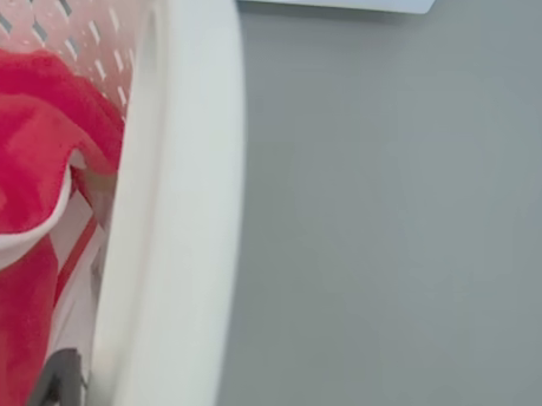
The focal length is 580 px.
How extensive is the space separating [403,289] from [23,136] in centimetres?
14.9

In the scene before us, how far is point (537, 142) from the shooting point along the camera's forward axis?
0.24 m

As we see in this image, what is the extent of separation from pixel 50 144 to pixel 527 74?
0.637ft

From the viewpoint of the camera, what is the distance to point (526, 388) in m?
0.21

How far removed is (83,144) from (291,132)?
127 mm

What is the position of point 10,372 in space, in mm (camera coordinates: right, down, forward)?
(-60, 39, 123)

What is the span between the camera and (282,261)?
222 mm

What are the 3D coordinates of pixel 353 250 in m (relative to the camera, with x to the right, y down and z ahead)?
(0.028, 0.018, 0.226)

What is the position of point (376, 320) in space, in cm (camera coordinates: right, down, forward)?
(3.6, 4.2, 21.8)

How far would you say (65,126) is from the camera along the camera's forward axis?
124 mm

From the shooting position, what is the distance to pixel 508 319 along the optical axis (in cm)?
22.2

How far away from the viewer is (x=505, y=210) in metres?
0.23

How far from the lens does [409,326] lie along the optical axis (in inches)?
8.62

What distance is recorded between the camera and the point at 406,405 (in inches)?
8.26

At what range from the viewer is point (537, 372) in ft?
0.71
